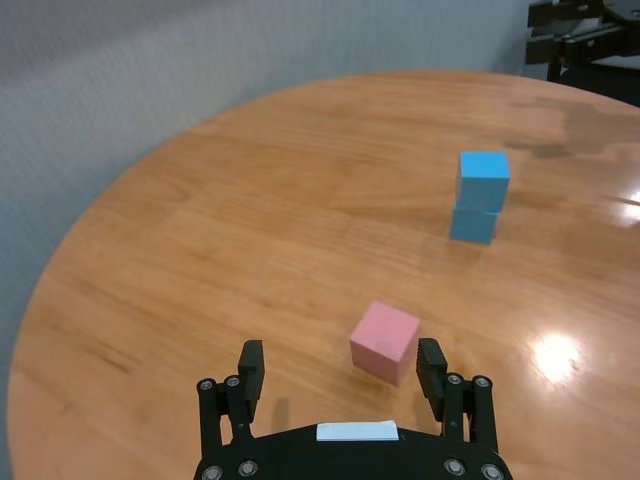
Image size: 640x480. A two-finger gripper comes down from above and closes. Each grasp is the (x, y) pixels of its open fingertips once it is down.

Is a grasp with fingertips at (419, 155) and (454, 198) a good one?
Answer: No

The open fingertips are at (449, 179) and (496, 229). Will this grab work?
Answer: Yes

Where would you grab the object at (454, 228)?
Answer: [[438, 197], [517, 202]]

